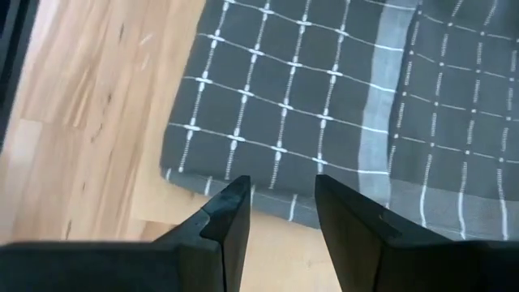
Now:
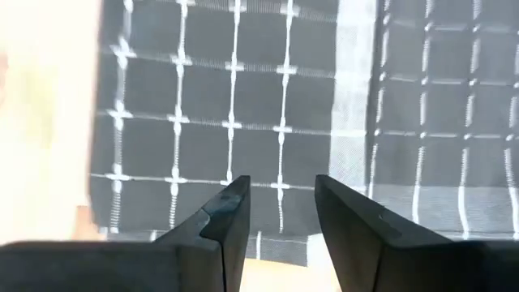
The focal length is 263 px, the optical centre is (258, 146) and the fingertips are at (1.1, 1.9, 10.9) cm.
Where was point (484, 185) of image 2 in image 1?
[479, 195]
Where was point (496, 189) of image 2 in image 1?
[489, 200]
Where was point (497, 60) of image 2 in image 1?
[494, 97]
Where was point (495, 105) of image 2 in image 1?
[491, 131]
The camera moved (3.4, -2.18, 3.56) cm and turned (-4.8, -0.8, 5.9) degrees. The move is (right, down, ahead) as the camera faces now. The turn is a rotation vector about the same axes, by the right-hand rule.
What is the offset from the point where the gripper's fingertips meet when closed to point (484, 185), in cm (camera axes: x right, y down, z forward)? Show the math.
Same point in image 1: (479, 195)
Lens distortion: small
Without the rotation = (479, 195) rotated by (4.8, 0.8, -5.9) degrees = (486, 150)
Shift in y = 150 - 185 = -35 px
Pixels from centre = 150 - 146 = 4 px
Depth = (focal length × move down - pixels from centre × move ahead) / shift = (263 × (-2.18) - 4 × 3.56) / (-35) = (-573.34 - 14.24) / (-35) = -587.58 / (-35) = 16.8 cm
Right of the camera ≈ 14.6 cm
Down from the camera ≈ 2.5 cm
Offset = (right, down, depth) - fingertips = (14.6, 2.5, 16.8) - (1.1, 1.9, 10.9) = (13.5, 0.6, 5.9) cm
Between the fingers? no
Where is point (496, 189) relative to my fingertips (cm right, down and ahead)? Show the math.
Same point in image 1: (489, 200)
Lens distortion: small
Without the rotation = (489, 200) rotated by (4.8, 0.8, -5.9) degrees = (496, 154)
Shift in y = 154 - 189 = -35 px
Pixels from centre = 154 - 146 = 8 px
Depth = (focal length × move down - pixels from centre × move ahead) / shift = (263 × (-2.18) - 8 × 3.56) / (-35) = (-573.34 - 28.48) / (-35) = -601.82 / (-35) = 17.2 cm
Right of the camera ≈ 15.8 cm
Down from the camera ≈ 2.8 cm
Offset = (right, down, depth) - fingertips = (15.8, 2.8, 17.2) - (1.1, 1.9, 10.9) = (14.7, 0.9, 6.3) cm
Between the fingers? no
